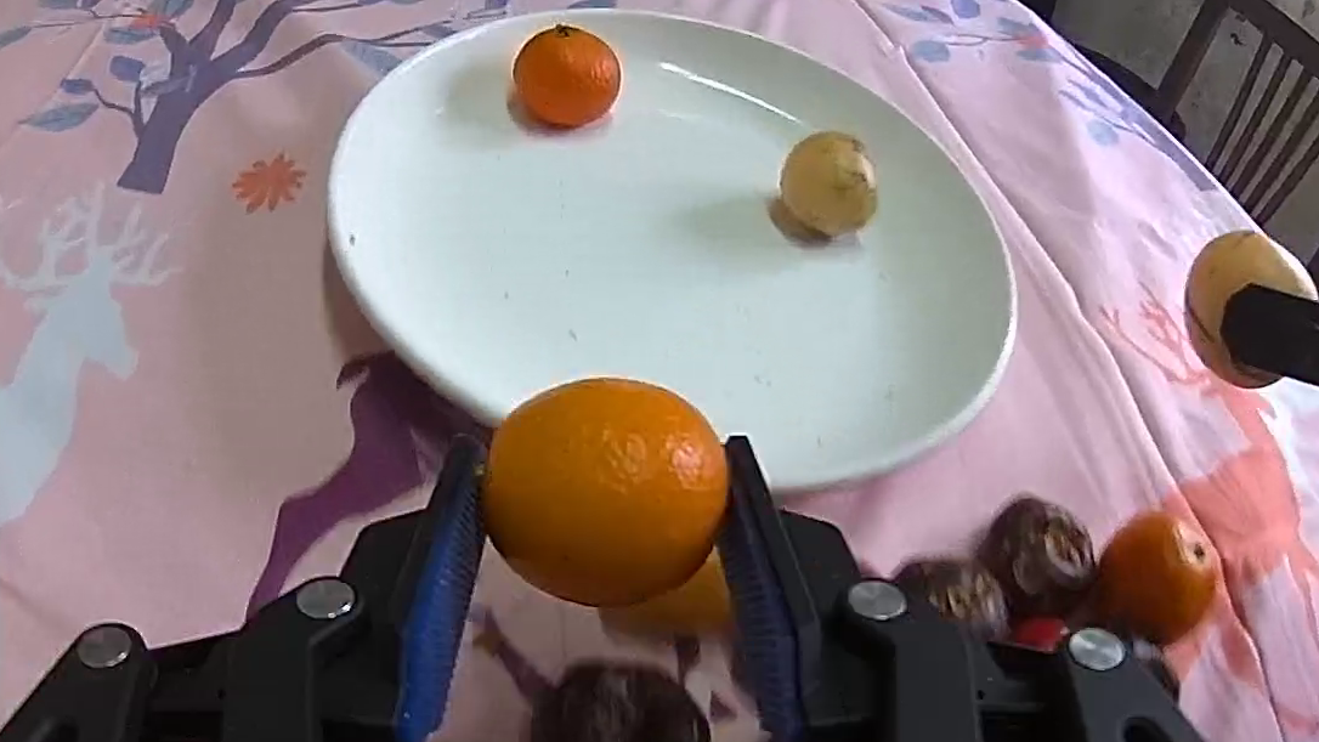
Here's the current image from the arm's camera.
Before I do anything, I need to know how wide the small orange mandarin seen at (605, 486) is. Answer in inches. About 1.4 inches.
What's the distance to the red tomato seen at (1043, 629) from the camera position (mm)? About 164 millimeters.
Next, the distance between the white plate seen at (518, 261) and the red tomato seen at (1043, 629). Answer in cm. About 20.9 centimeters.
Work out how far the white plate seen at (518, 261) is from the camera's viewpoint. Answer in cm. About 26.3 centimeters.
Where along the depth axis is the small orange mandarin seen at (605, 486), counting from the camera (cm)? About 9.7 centimeters.
